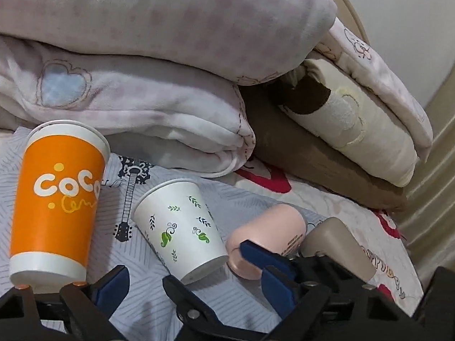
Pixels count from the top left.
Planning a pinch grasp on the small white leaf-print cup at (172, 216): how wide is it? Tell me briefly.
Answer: Around 6.0 cm across.
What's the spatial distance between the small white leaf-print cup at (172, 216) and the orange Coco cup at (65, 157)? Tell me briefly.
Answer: About 10.3 cm.
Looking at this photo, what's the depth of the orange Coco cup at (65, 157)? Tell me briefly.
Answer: About 19.4 cm from the camera.
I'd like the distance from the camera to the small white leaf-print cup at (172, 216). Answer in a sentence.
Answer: The small white leaf-print cup at (172, 216) sits about 22.7 cm away.
